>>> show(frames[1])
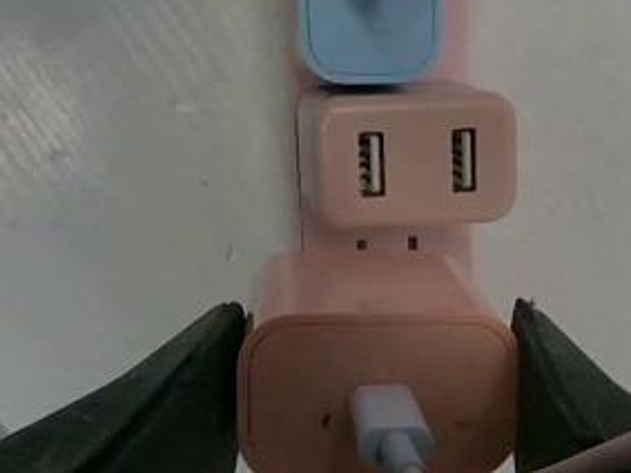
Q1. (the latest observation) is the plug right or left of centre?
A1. Right

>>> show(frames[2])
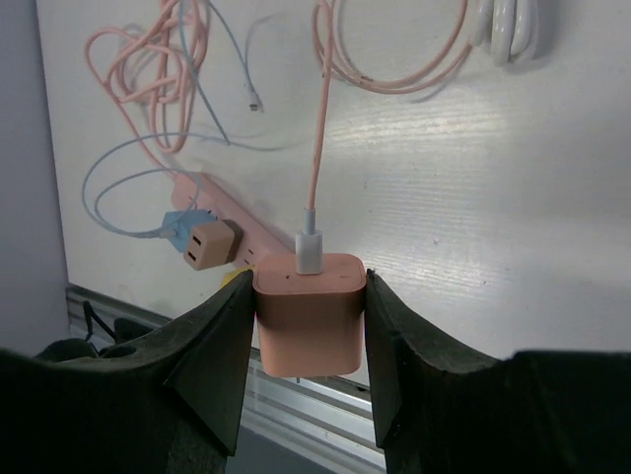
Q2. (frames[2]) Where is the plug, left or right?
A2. Left

